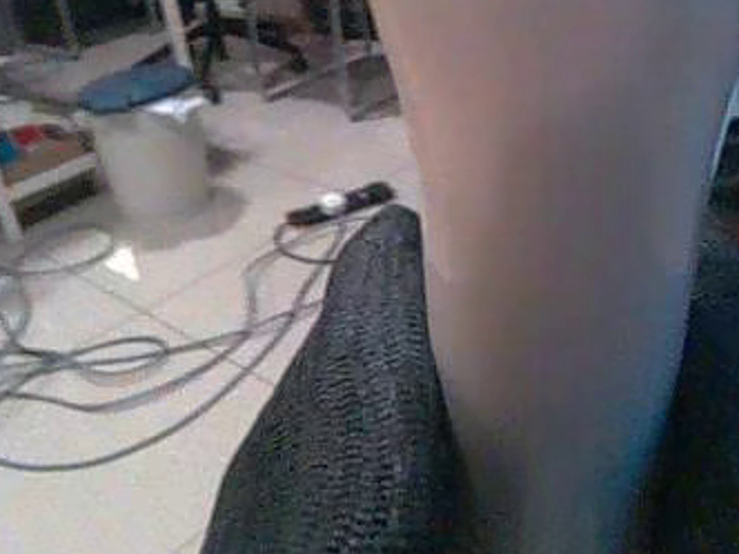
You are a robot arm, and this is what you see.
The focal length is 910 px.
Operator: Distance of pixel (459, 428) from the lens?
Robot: 0.069 m
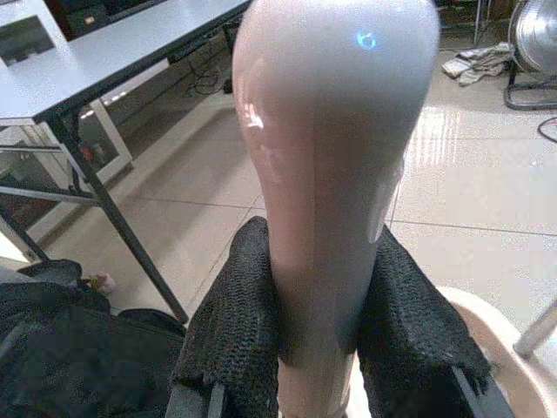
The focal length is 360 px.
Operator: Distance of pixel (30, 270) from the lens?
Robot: 1.047 m
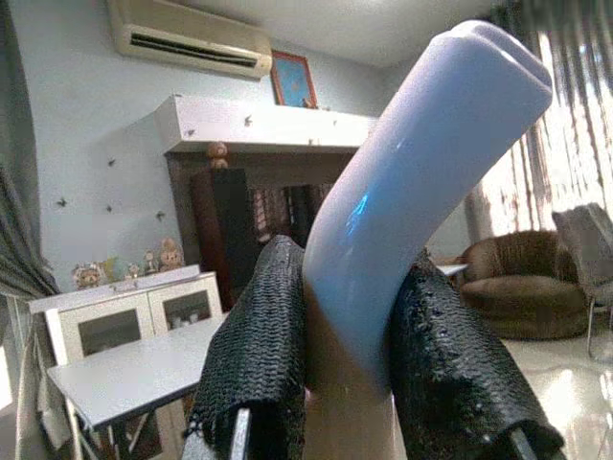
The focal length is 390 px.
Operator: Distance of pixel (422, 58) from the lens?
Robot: 0.074 m
